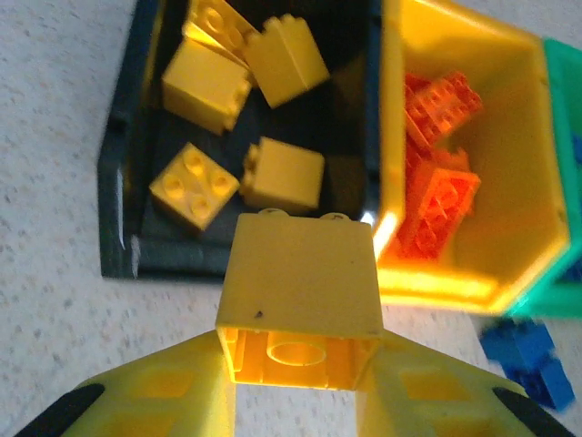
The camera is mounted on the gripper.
What distance separates the yellow lego near [195, 187] from the camera? Measure in inches. Number only.
=> 6.9
What distance separates the blue brick near [520, 346] from the camera? Measure in inches. Number only.
=> 9.1
how wide would u say the blue brick near [520, 346] is
Measure in inches. Number only.
=> 1.2
What's the actual width across the yellow lego near [195, 187]? Measure in inches. Number only.
=> 1.3
What is the Euclidean distance between the yellow lego near [195, 187] and the blue brick near [520, 346]? Measure in inches. Number only.
=> 9.0
